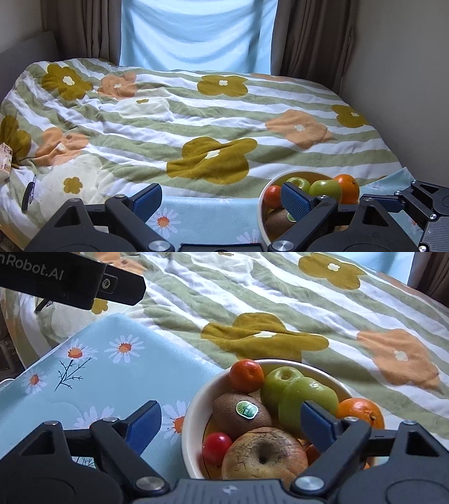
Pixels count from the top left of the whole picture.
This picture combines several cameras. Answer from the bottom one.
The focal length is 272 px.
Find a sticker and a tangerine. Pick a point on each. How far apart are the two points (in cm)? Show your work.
Sticker: at (242, 412), depth: about 25.0 cm
Tangerine: at (246, 376), depth: about 27.9 cm
Gap across the image: about 3.2 cm
Depth gap = 27.9 - 25.0 = 2.9 cm
Distance = sqrt(gap across the image^2 + depth gap^2) = sqrt(3.2^2 + 2.9^2) = 4.3 cm
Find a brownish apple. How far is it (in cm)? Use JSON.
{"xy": [264, 459], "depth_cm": 19.8}
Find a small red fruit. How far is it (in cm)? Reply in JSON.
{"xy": [216, 446], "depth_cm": 23.0}
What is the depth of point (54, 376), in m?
0.303
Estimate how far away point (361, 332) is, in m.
0.739
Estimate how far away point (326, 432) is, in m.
0.103
